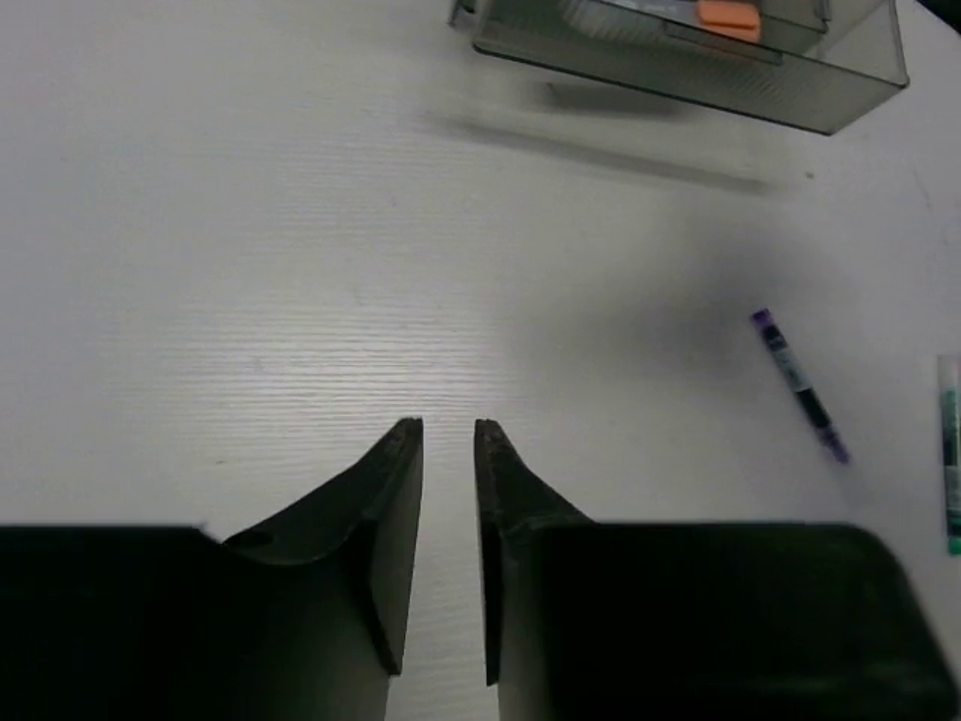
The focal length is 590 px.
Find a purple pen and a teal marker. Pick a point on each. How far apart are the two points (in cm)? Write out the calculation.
Purple pen: pixel (762, 319), depth ≈ 38.9 cm
Teal marker: pixel (949, 364), depth ≈ 43.3 cm
Offset in the image plane ≈ 16.5 cm
Depth offset = 43.3 - 38.9 = 4.4 cm
Total distance = sqrt(offset in the image plane^2 + depth offset^2) = sqrt(16.5^2 + 4.4^2) = 17.1 cm
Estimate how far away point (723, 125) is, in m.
0.42
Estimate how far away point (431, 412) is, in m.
0.32
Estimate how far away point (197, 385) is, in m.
0.29
